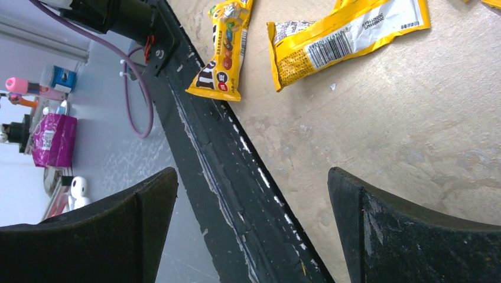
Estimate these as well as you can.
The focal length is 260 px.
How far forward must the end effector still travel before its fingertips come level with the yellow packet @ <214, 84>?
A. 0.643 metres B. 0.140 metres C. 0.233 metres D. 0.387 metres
B
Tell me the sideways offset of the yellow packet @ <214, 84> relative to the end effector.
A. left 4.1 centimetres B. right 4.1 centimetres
A
